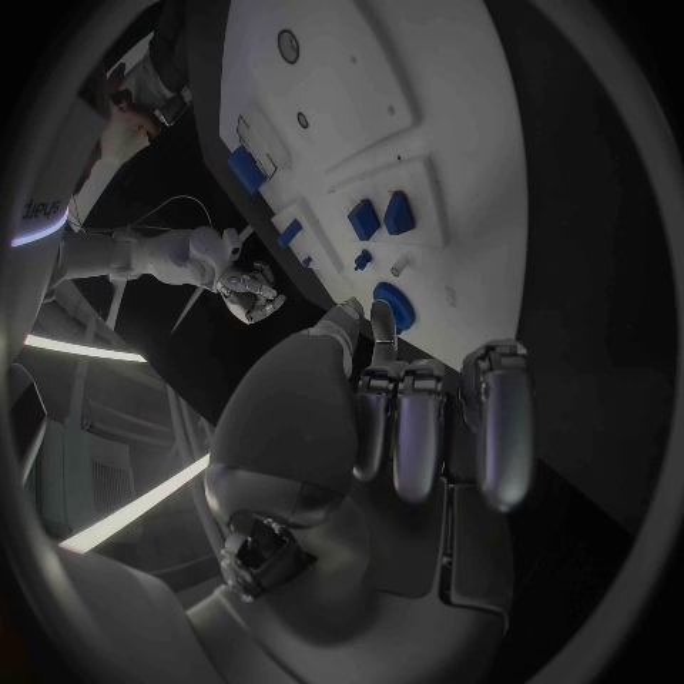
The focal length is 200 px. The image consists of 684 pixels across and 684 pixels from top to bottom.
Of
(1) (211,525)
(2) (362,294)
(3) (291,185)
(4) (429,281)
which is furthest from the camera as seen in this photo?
(1) (211,525)

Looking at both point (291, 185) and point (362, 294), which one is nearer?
point (291, 185)

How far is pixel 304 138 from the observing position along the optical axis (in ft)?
0.41

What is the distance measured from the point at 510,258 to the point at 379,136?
0.10 meters

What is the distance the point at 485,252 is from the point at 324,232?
206 mm

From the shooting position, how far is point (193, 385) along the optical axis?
1142mm

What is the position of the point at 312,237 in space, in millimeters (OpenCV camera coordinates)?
(-46, -123, 255)

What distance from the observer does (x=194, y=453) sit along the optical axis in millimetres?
1984

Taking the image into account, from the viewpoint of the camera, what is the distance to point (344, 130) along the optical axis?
0.319 feet

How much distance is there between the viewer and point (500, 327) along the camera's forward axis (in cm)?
12.4

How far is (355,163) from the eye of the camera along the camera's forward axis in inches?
4.89

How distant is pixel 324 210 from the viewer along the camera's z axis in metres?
0.21

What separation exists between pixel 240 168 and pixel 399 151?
24.3 cm

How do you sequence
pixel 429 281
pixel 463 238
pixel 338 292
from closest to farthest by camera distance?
pixel 463 238, pixel 429 281, pixel 338 292

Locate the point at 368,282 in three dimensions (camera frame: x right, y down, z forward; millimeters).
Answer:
(33, -71, 267)

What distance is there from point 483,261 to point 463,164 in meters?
0.05

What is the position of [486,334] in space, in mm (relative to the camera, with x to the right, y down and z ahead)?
(125, -8, 144)

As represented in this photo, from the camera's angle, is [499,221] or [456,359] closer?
[499,221]

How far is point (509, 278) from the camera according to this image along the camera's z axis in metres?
0.09

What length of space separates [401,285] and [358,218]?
0.09 metres

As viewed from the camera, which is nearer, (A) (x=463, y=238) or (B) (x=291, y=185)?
(A) (x=463, y=238)

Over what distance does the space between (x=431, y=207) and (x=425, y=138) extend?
33 mm

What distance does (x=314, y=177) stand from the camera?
172mm
